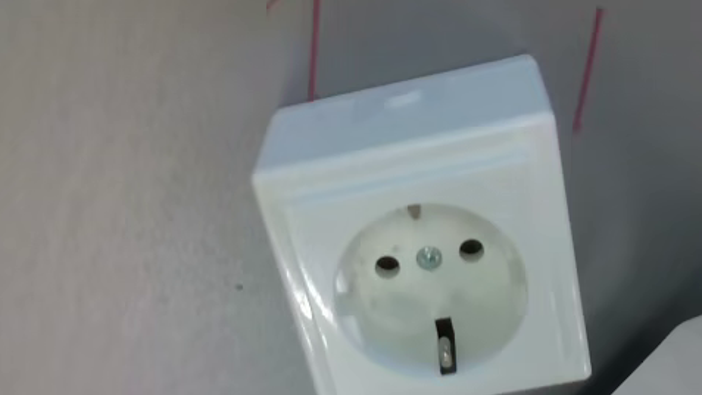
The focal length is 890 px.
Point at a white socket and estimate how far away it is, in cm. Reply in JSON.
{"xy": [412, 195], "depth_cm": 17.3}
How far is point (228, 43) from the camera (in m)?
0.212
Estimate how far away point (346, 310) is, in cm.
18.9
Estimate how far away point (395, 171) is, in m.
0.173
